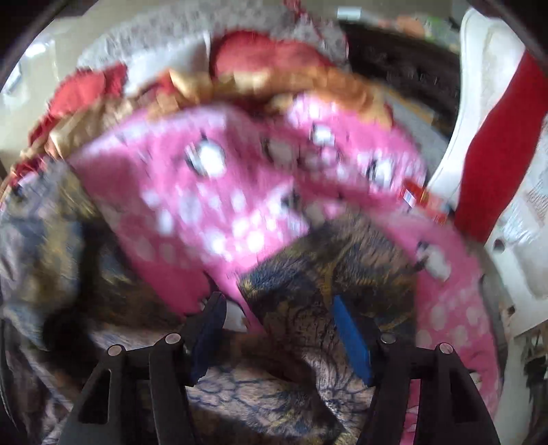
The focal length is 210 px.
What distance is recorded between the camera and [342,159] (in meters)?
0.28

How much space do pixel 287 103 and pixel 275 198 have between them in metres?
0.26

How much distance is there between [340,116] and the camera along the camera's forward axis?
0.907 feet

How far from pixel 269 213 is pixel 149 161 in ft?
0.43

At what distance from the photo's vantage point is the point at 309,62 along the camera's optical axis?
484 millimetres

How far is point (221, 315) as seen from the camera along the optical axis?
0.328 feet

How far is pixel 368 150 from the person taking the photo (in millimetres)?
273

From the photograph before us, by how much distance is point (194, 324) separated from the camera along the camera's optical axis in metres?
0.08

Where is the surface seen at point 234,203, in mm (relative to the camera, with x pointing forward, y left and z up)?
(170, 34, 31)

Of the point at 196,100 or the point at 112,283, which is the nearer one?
the point at 112,283

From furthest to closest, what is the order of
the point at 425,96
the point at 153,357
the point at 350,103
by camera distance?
1. the point at 425,96
2. the point at 350,103
3. the point at 153,357

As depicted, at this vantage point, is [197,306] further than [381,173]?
No

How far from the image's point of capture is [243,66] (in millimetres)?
482

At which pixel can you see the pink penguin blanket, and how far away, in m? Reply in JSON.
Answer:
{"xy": [192, 185], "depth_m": 0.168}

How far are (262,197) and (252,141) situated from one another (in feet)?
0.29

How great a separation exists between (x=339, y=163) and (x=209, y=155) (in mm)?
182

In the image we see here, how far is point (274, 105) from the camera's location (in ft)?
1.07

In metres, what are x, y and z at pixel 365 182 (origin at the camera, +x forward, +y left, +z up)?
(0.278, -0.130, 0.085)
